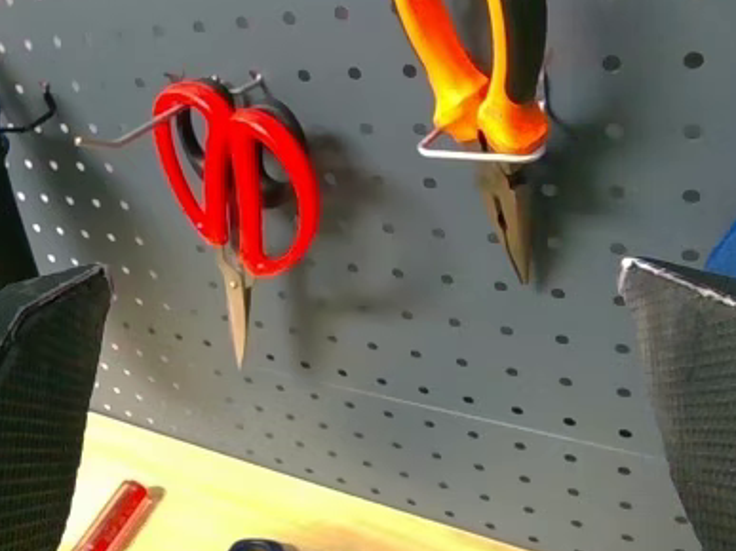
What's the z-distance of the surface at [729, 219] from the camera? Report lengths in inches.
11.0
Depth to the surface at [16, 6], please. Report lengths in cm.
37.7
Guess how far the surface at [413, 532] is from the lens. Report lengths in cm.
45.3
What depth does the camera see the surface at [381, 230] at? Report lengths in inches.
14.3
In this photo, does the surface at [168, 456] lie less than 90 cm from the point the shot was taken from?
Yes
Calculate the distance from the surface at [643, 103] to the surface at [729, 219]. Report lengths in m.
0.053
